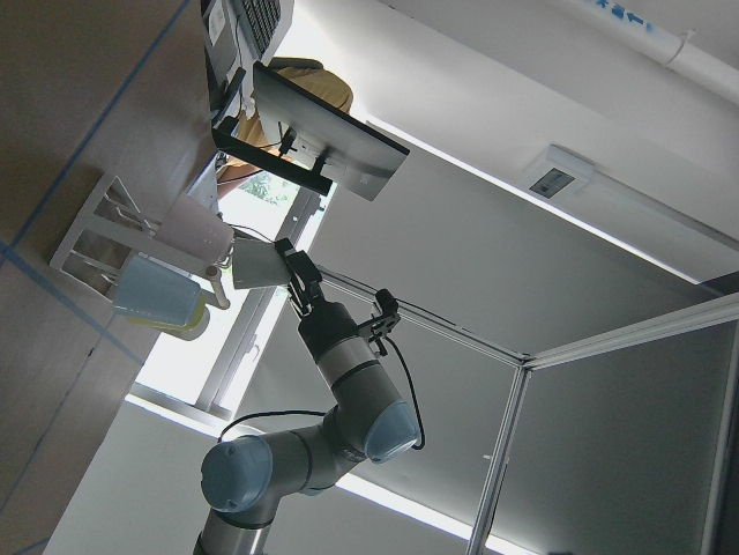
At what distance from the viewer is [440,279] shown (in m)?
2.82

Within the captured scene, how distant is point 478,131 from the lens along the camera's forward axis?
2646 mm

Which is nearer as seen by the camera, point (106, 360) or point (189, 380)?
point (106, 360)

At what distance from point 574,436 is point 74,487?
2329 mm

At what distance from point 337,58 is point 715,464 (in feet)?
9.34

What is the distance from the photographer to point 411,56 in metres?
2.35

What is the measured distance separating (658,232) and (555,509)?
1508 millimetres

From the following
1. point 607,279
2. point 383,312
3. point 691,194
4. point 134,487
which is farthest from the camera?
point 607,279

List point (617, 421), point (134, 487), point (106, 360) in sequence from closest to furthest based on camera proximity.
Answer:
point (106, 360) < point (134, 487) < point (617, 421)

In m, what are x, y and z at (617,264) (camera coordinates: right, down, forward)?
(1.391, -0.092, 3.024)

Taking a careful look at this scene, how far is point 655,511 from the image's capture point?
272.7 centimetres

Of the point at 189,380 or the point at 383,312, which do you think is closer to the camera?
the point at 383,312

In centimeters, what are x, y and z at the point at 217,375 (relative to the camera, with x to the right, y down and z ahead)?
(-74.5, 46.2, 262.6)

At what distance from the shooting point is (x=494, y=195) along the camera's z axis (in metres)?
2.97

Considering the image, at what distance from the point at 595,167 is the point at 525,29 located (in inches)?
29.08

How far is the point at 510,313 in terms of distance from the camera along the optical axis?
2.85 m

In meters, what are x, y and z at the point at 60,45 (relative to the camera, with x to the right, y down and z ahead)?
(-0.272, -0.206, 0.469)

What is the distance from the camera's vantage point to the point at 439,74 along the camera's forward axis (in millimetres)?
2389

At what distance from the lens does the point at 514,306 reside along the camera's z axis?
2.86 meters

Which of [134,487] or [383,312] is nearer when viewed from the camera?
[383,312]

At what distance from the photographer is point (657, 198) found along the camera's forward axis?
261.5cm

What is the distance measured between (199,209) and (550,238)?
8.515 feet

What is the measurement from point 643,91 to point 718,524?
218.9 cm
